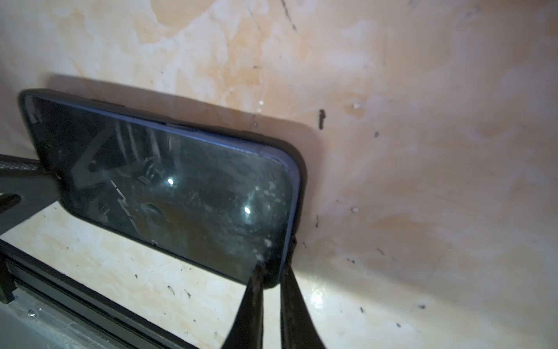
Measured from the fingertips, the phone at pixel (198, 190) is 2 inches away.
